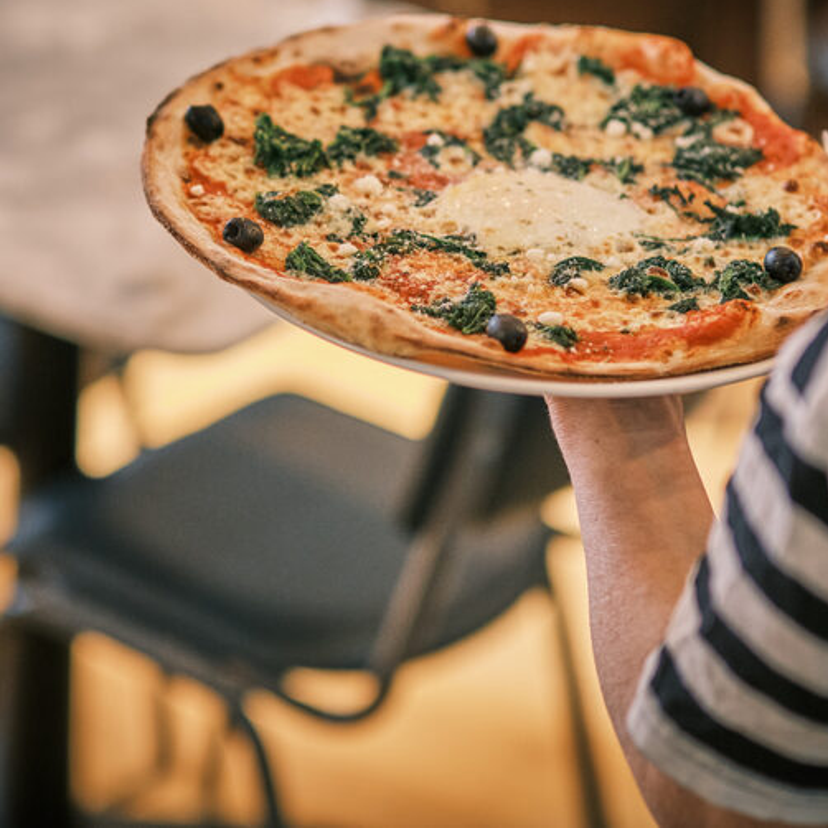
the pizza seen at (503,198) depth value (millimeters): 1030
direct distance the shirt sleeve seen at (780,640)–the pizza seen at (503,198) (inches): 13.1
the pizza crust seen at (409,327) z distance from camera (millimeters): 911
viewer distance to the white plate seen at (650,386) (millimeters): 893
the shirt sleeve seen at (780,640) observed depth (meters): 0.766
